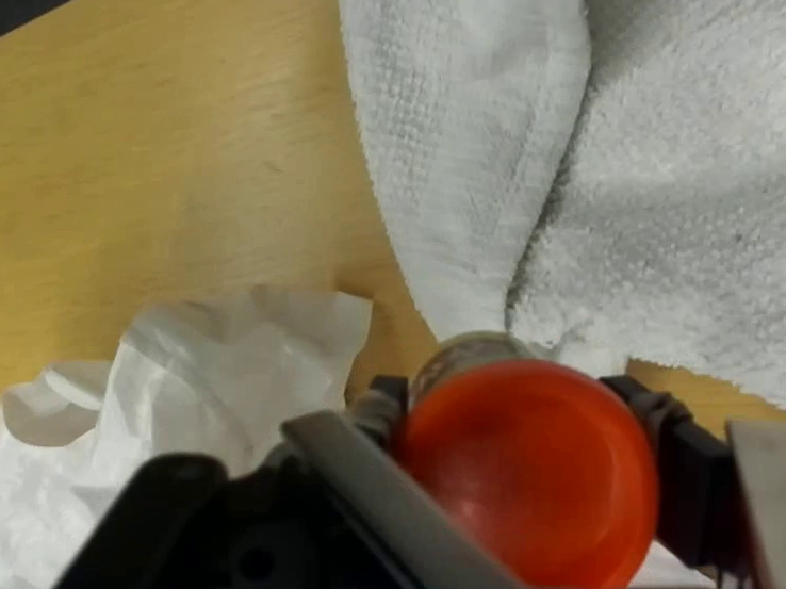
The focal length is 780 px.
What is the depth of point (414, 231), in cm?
29.2
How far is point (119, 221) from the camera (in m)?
0.379
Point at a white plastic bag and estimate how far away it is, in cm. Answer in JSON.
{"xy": [230, 363], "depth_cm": 25.6}
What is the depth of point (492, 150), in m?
0.272
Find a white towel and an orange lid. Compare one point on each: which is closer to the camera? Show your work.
White towel: at (718, 193), depth: about 23.4 cm
Orange lid: at (523, 445), depth: about 13.4 cm
Compare the depths: 13.4 < 23.4
Closer: orange lid
